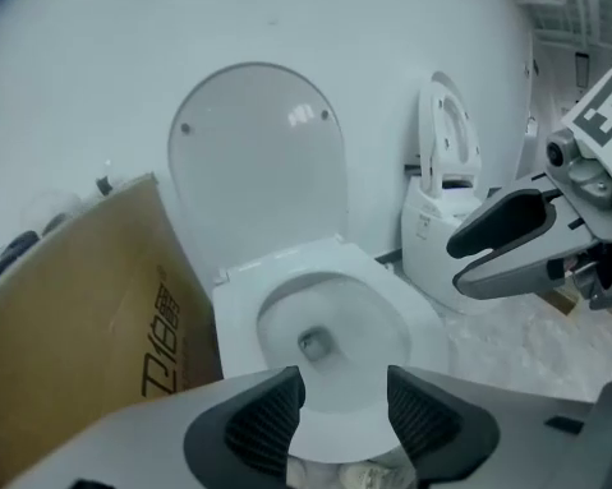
Which is the closer of the two, the surface at <221, 123> or the surface at <406, 261>?
The nearer one is the surface at <221, 123>.
What's the range from the camera to the surface at <311, 433>? No need to be exact.
Somewhere near 162 millimeters.
Camera-to-surface at <374, 275> range? No need to be exact.
Somewhere near 379 millimeters.
Is the surface at <481, 341> nearer to the camera than the surface at <452, 387>, or the other way round?
The surface at <452, 387> is nearer the lens.
